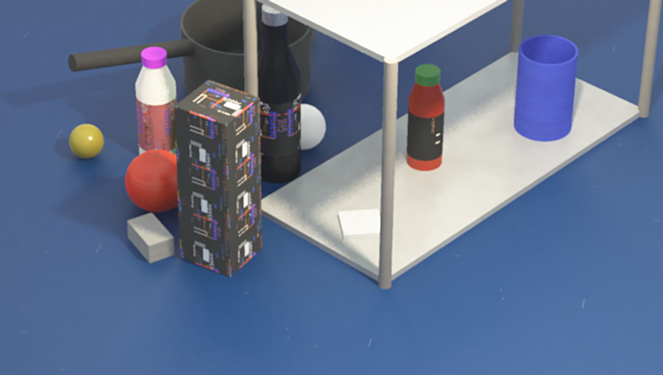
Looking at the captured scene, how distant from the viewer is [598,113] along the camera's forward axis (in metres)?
2.602

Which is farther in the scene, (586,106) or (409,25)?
(586,106)

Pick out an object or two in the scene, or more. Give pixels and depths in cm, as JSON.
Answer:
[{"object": "box", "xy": [219, 176], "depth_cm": 225.4}, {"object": "block", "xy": [151, 237], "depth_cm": 234.8}]

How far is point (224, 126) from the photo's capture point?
2.210 meters

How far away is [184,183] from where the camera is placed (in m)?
2.290

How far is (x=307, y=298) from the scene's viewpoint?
2297 mm

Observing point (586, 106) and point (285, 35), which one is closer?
point (285, 35)

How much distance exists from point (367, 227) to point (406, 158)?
6.06 inches

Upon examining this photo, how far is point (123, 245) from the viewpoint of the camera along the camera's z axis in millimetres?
2377

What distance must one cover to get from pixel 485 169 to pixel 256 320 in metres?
0.396

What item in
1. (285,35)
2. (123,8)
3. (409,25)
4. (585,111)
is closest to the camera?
(409,25)

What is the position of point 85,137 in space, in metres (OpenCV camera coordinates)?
(-0.302, -0.061, 2.497)

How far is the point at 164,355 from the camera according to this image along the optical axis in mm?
2215

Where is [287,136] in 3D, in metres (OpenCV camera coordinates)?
(-0.053, -0.062, 2.447)

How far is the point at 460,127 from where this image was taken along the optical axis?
2.573m

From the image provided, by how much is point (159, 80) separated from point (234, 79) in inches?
5.58

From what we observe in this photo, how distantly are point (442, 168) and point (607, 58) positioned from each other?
1.184 feet

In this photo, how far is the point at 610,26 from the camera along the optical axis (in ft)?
9.177
